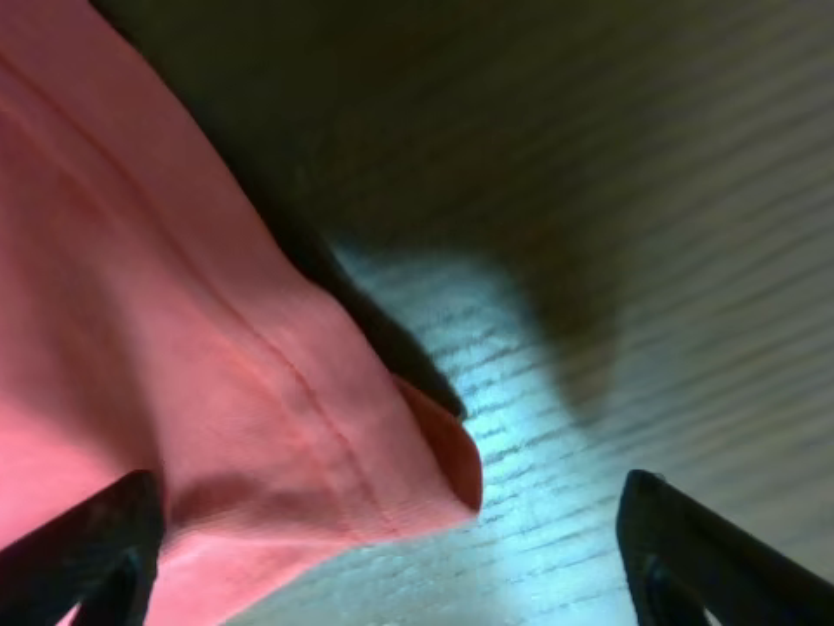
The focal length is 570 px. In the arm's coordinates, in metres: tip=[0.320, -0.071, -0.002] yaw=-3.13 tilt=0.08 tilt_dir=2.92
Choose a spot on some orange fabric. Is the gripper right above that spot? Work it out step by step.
Orange fabric: at (89, 336)
Spot straight below the gripper: (383, 485)
Offset right in the picture ~ -0.047 m
Offset up in the picture ~ 0.031 m
Picture right, in the arm's axes = (cos(yaw), sin(yaw)) = (cos(-3.13), sin(-3.13)) = (-1.000, -0.012)
Picture up, in the arm's axes = (-sin(yaw), cos(yaw)) = (0.012, -1.000)
Move = offset right * picture right + offset up * picture up = -0.047 * (-1.000, -0.012) + 0.031 * (0.012, -1.000) = (0.047, -0.030) m
Target = tip + move = (0.320, -0.071) + (0.047, -0.030) = (0.367, -0.101) m
Distance to move = sqrt(0.047**2 + (-0.030)**2) = 0.056 m
Lined up (within 0.02 m)? 0.056 >= 0.02, so no
